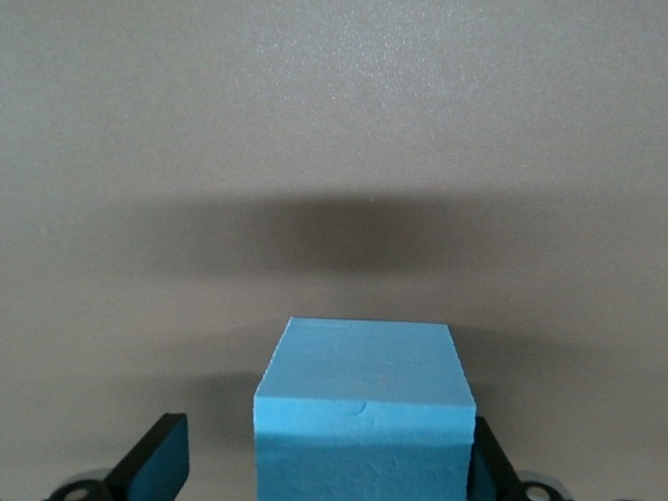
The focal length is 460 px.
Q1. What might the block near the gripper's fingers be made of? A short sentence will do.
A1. It looks like painted wood or dense foam, though the photo doesn't make it certain.

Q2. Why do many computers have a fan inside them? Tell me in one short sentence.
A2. The fan moves air over hot parts to keep them from overheating.

Q3. Which is the more faraway one, the surface at (195, 477) or the surface at (345, 16)?
A3. The surface at (195, 477).

Q4. By what amount is the surface at (173, 297) deeper than the surface at (452, 484)?
A4. 4.7 centimetres.

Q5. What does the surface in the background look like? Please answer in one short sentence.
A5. It is a plain, greyish-beige surface with a slight sheen and some soft shadows.

Q6. How far from the camera would you say the blue block seen at (362, 413) is?
A6. 12.1 centimetres.

Q7. Which is closer to where the photo was taken from, the surface at (264, 303) or the surface at (446, 397)?
A7. The surface at (446, 397).

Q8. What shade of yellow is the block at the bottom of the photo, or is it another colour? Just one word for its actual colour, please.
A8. Blue

